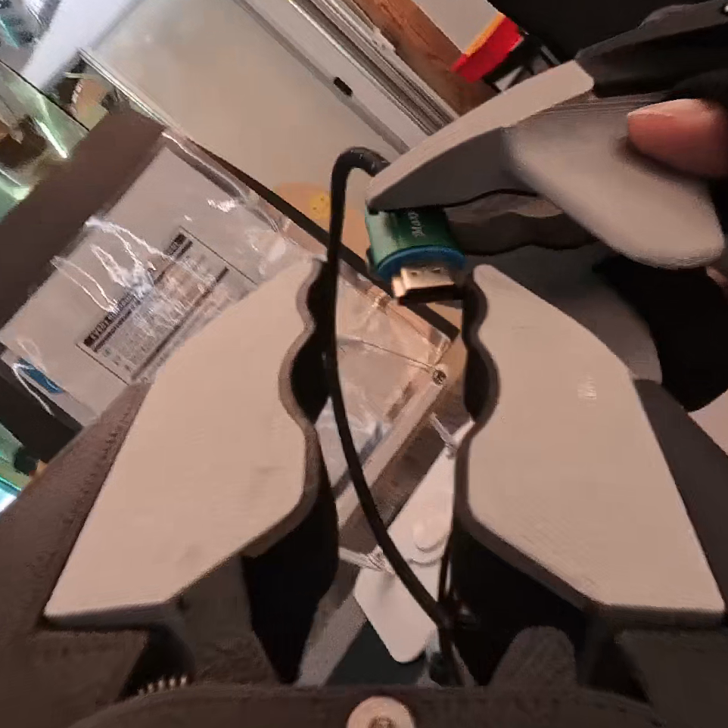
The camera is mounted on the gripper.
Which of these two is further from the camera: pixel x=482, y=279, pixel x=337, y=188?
pixel x=337, y=188

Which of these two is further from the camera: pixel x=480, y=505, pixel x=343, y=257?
pixel x=343, y=257

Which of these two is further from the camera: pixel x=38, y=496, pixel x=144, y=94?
pixel x=144, y=94

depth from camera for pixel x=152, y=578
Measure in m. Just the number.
0.070

